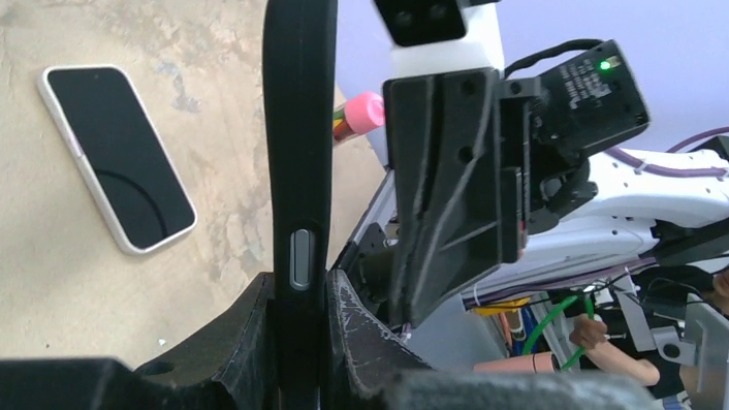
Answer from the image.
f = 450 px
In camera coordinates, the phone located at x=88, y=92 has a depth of 335 millimetres.
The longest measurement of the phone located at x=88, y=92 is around 151 millimetres.
